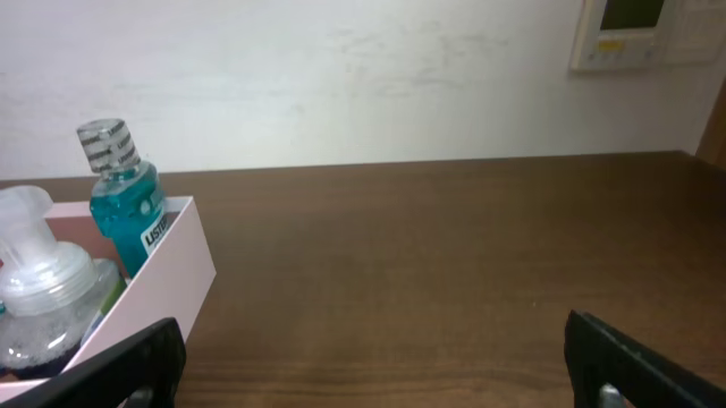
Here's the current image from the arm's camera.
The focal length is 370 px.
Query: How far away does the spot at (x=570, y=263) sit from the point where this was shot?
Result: 38.0 centimeters.
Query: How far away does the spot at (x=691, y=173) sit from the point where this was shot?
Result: 54.9 centimeters.
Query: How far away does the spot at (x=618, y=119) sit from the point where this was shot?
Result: 59.1 centimeters.
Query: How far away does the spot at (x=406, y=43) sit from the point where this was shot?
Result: 53.1 centimeters.
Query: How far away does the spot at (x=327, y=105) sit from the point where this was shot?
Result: 57.7 centimeters.
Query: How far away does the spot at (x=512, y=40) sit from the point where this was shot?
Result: 52.9 centimeters.
